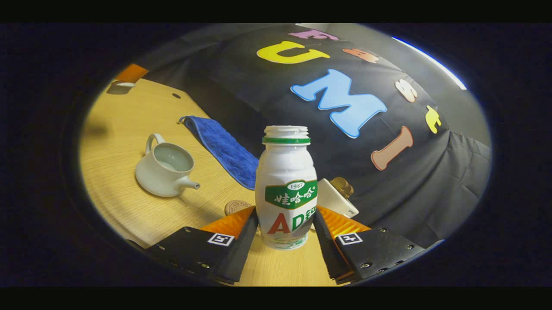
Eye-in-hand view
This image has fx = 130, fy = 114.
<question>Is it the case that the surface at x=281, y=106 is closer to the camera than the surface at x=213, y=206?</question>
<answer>Nope</answer>
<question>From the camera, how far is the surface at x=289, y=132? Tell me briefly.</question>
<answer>10 cm.</answer>
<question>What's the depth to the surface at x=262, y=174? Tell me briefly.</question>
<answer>Looks like 11 cm.</answer>
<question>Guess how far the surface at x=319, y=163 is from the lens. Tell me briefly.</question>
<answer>Approximately 51 cm.</answer>
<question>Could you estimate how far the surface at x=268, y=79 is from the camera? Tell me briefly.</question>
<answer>Depth: 42 cm.</answer>
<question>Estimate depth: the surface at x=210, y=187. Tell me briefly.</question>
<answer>Roughly 22 cm from the viewpoint.</answer>
